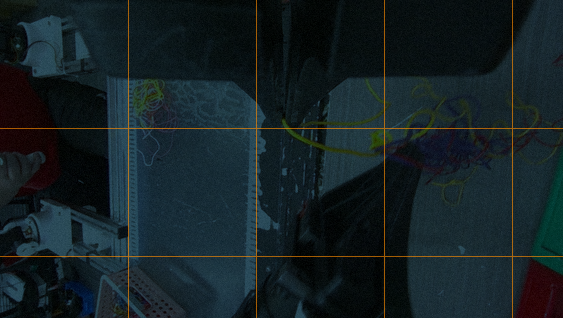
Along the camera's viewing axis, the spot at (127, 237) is 73 centimeters out.
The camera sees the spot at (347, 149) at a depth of 42 centimeters.
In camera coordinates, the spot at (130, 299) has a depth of 59 centimeters.
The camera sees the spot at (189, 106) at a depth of 57 centimeters.
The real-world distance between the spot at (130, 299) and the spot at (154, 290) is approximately 7 centimeters.
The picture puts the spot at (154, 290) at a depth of 65 centimeters.
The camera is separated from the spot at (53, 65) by 78 centimeters.
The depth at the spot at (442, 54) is 3 centimeters.
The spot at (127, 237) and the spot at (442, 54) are 84 centimeters apart.
